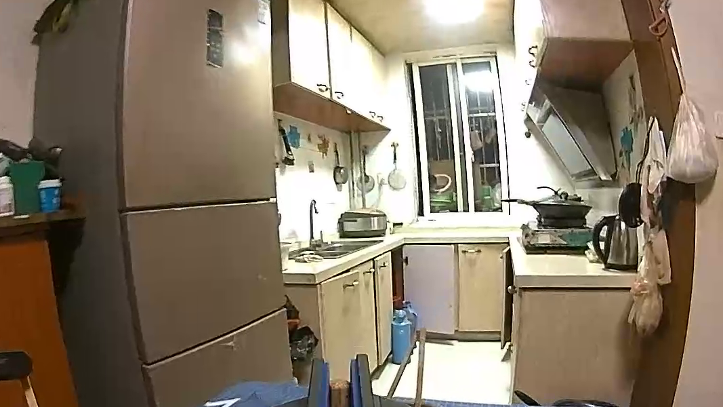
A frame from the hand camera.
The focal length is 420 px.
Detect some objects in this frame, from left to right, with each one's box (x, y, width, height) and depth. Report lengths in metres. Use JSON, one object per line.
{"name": "black wok", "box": [503, 187, 89, 40], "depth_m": 1.846}
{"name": "range hood", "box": [526, 81, 91, 102], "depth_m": 1.736}
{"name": "electric kettle", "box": [592, 215, 46, 56], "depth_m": 1.357}
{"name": "white plastic bag", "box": [628, 244, 35, 92], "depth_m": 1.058}

